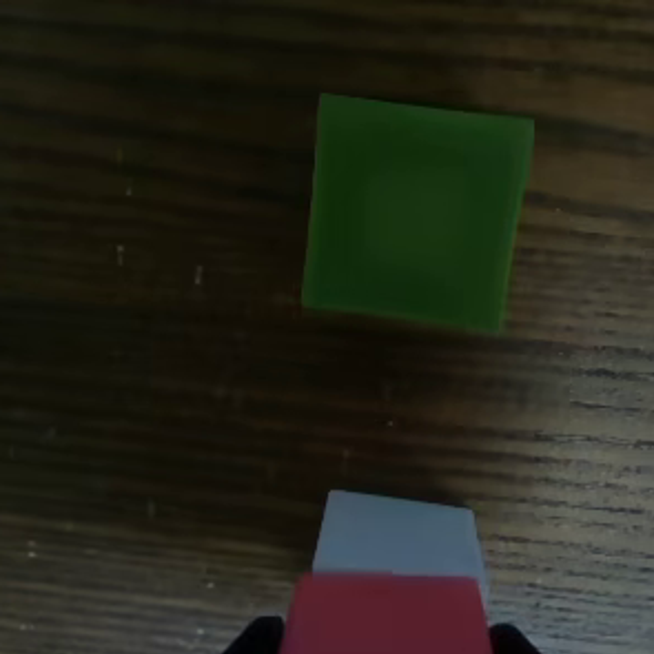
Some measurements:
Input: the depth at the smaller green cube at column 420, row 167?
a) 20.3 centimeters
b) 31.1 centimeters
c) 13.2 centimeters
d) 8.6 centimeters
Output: d
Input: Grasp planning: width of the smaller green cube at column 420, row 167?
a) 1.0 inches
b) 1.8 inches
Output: a
